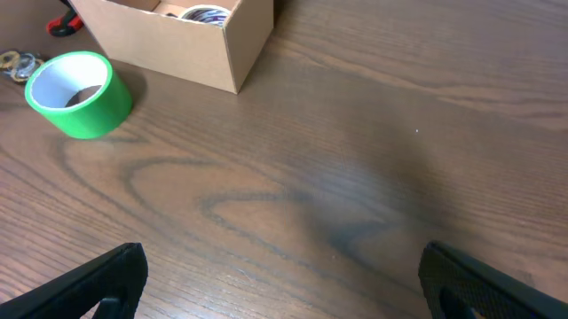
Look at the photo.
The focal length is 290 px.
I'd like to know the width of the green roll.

99 millimetres

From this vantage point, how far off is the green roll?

341 millimetres

